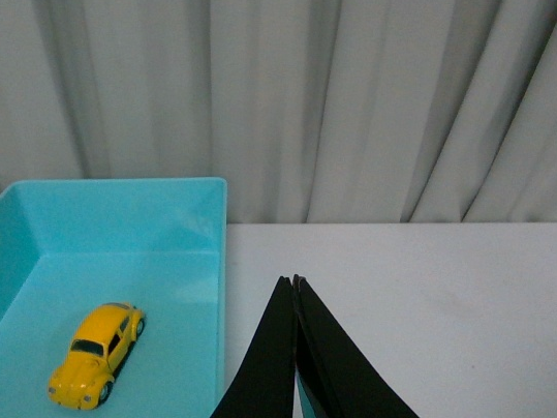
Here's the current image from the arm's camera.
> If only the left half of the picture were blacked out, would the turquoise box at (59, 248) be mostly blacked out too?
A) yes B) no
A
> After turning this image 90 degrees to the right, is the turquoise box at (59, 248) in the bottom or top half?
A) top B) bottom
A
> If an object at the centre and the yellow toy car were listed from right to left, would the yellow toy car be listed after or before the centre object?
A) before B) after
B
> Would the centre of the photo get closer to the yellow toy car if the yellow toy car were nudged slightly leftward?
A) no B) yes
A
